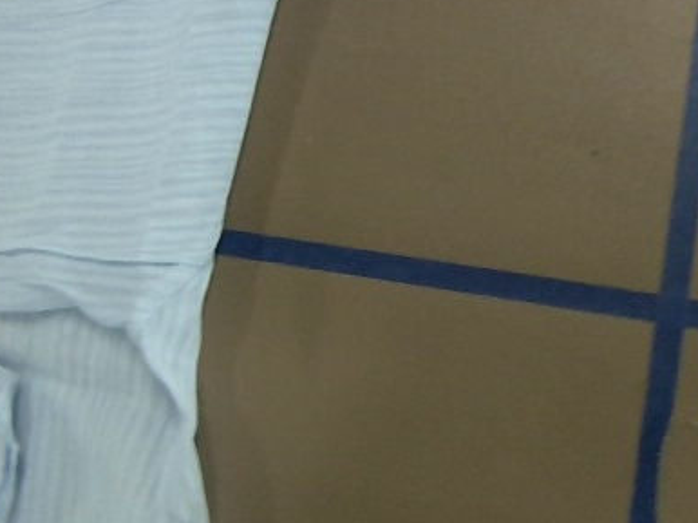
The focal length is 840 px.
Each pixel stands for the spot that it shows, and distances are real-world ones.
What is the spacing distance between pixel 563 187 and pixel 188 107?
0.135m

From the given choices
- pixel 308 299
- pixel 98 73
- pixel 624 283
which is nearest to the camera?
pixel 624 283

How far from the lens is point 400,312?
29.4 centimetres

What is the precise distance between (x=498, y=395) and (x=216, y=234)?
11.5cm

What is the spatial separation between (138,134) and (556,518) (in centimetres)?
20.0

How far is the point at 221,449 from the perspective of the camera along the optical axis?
302 millimetres

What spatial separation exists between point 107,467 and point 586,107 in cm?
21.0

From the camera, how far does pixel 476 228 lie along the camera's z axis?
0.959 feet

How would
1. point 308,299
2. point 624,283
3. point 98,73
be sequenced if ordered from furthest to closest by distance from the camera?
point 98,73 > point 308,299 > point 624,283

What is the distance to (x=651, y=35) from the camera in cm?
28.8

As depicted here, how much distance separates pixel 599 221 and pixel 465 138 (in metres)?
0.056

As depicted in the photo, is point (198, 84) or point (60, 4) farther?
point (60, 4)

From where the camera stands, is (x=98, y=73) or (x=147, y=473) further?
(x=98, y=73)

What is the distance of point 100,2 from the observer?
1.072 ft

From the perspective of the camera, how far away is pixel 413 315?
11.54 inches

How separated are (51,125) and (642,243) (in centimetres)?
22.0

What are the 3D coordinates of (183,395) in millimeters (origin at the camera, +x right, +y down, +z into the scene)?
(-57, 47, 299)

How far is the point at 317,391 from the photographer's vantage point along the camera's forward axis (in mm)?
297

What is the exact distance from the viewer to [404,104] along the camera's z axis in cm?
30.2

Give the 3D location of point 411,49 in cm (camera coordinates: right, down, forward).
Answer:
(2.3, -7.7, 30.4)

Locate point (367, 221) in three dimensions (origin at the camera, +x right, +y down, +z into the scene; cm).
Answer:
(0.7, -1.4, 30.0)

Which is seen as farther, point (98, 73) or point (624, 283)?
point (98, 73)

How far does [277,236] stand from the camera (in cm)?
30.6
